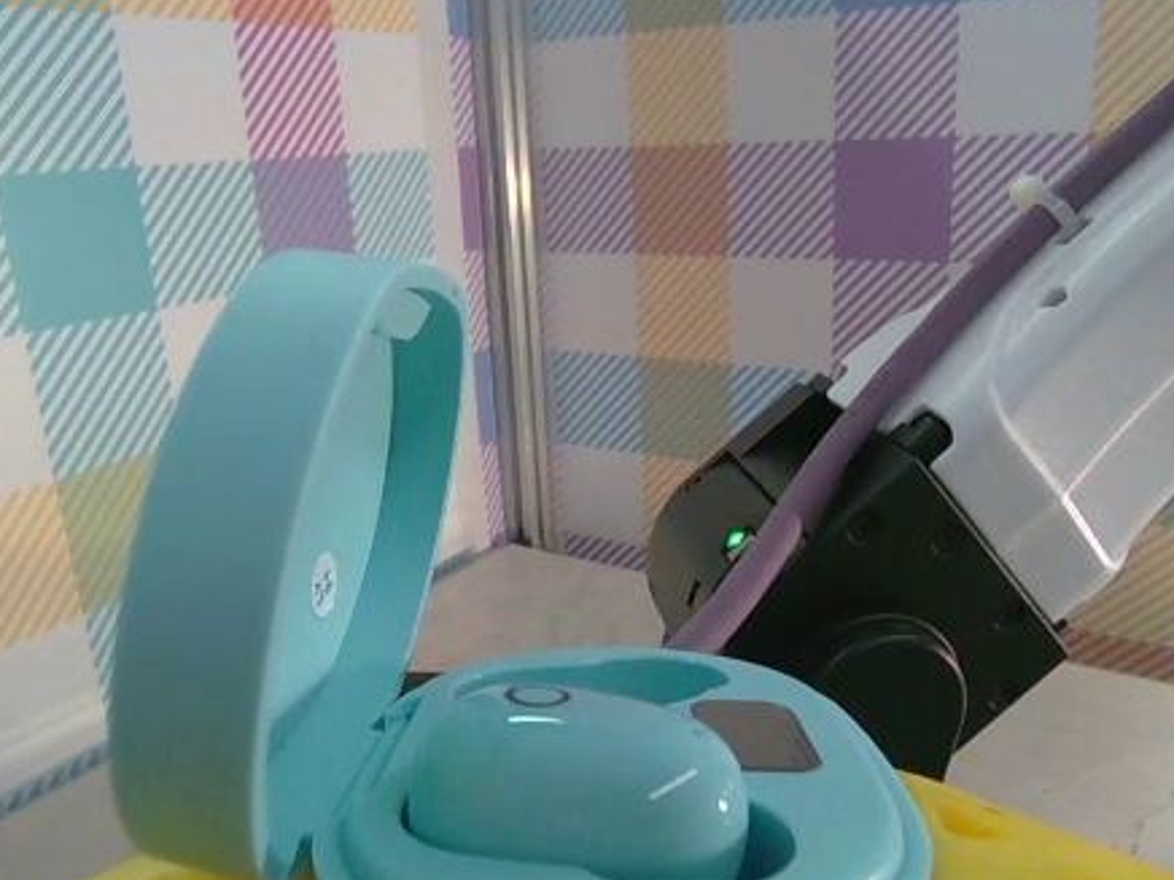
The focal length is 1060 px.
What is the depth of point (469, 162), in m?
0.913
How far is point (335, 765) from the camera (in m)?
0.073
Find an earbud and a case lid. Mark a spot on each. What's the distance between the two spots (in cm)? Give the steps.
Earbud: pixel (607, 784), depth ≈ 5.7 cm
Case lid: pixel (294, 507), depth ≈ 4.9 cm
Gap across the image ≈ 2.1 cm
Depth gap = 5.7 − 4.9 = 0.8 cm
Straight-line distance = √(gap across the image² + depth gap²) = √(2.1² + 0.8²) = 2.2 cm
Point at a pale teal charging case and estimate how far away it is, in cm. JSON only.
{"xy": [265, 725], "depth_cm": 5.2}
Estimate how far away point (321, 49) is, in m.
0.761
